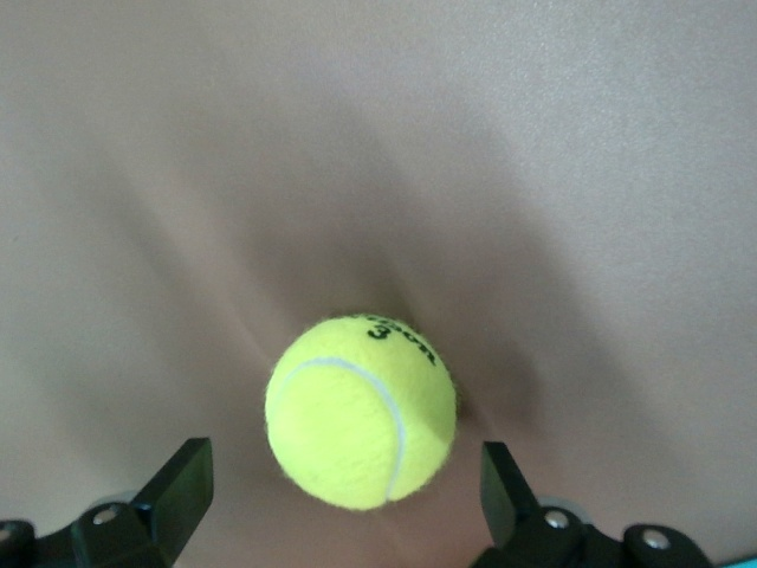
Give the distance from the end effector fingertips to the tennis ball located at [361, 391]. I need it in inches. 1.4 in
